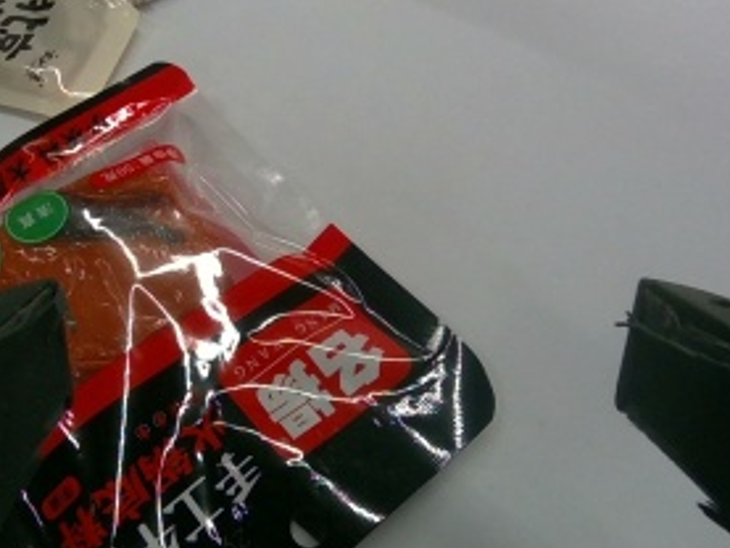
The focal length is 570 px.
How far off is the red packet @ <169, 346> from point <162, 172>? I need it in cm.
5.4
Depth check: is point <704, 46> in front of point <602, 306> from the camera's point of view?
nope
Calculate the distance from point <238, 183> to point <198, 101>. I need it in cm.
4.0
